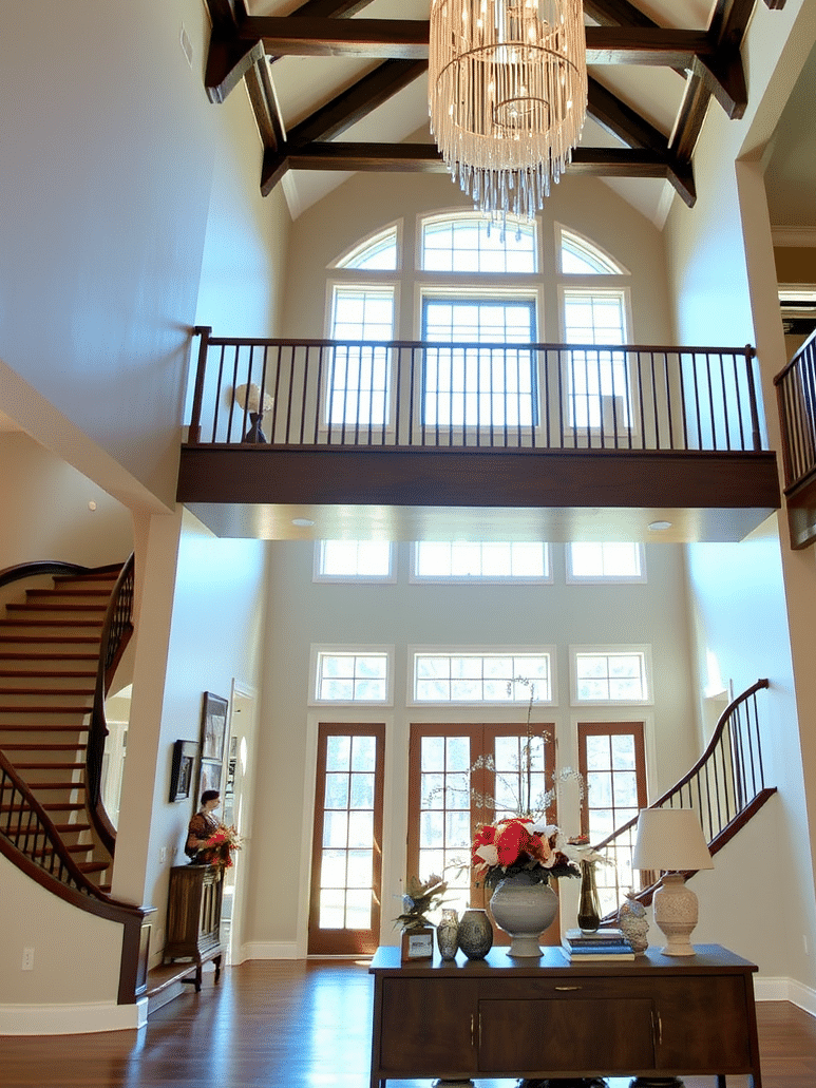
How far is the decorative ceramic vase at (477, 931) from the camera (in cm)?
404.7
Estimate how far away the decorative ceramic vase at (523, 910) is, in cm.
403.9
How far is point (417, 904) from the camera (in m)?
4.07
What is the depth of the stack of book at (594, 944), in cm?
402.7
